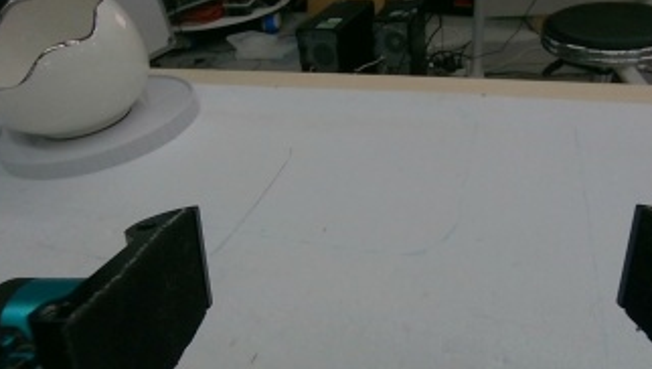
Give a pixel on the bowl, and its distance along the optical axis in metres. x=45, y=59, 0.326 metres
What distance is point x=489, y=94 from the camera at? 0.373 metres.
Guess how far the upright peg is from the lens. I can't find the upright peg in this picture.
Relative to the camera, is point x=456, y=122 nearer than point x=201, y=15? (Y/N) Y
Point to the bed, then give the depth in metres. I can't see the bed here.
